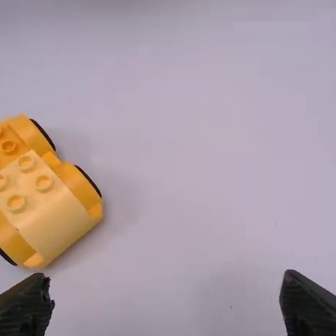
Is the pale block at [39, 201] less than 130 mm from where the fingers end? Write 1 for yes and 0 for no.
1

